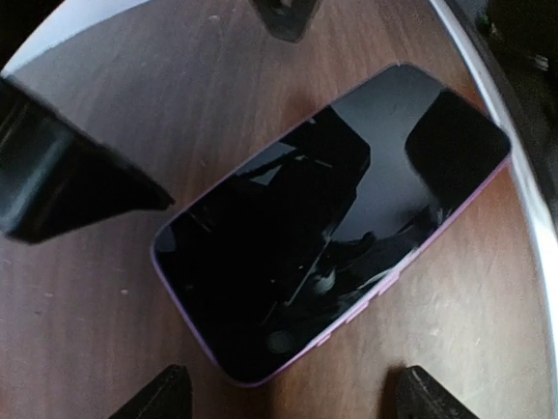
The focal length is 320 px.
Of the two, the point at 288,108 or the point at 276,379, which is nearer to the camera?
the point at 276,379

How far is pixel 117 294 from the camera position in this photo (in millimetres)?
129

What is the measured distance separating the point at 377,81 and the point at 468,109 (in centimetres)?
4.3

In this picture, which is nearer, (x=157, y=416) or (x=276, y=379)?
(x=157, y=416)

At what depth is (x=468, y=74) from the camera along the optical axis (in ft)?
0.45

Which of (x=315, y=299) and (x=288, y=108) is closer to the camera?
(x=315, y=299)

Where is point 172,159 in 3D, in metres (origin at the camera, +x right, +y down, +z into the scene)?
(-0.052, -0.024, 0.152)

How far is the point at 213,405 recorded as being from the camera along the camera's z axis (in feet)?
0.33

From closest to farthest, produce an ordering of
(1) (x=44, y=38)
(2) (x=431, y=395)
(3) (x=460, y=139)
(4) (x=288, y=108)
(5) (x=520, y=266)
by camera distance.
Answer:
(2) (x=431, y=395) < (5) (x=520, y=266) < (3) (x=460, y=139) < (4) (x=288, y=108) < (1) (x=44, y=38)

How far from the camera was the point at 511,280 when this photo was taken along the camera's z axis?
3.77 inches

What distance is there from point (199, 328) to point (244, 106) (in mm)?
105

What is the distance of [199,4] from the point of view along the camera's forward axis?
220 mm

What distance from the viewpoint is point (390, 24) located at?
162 millimetres

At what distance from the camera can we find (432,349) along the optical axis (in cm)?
9.4

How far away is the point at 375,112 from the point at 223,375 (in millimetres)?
120

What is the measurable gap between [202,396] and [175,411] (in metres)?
0.02

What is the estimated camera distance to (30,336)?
13.0cm

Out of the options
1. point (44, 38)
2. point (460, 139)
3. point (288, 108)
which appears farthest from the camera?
point (44, 38)

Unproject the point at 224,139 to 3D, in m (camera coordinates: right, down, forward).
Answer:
(-0.026, -0.033, 0.150)

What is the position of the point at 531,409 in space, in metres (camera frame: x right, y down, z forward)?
(0.088, 0.070, 0.074)

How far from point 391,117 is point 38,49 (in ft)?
1.30

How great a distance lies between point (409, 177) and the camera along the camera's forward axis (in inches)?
4.52

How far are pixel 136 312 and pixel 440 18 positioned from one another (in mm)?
228
